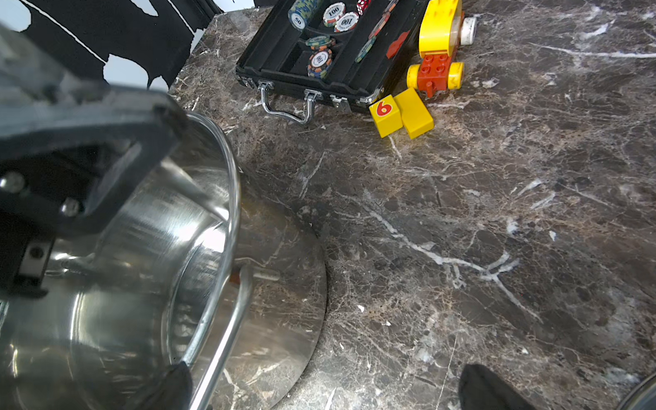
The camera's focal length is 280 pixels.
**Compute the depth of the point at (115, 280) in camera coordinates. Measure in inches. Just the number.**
11.8

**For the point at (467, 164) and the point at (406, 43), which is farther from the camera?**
point at (406, 43)

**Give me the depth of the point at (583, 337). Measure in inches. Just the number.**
8.5

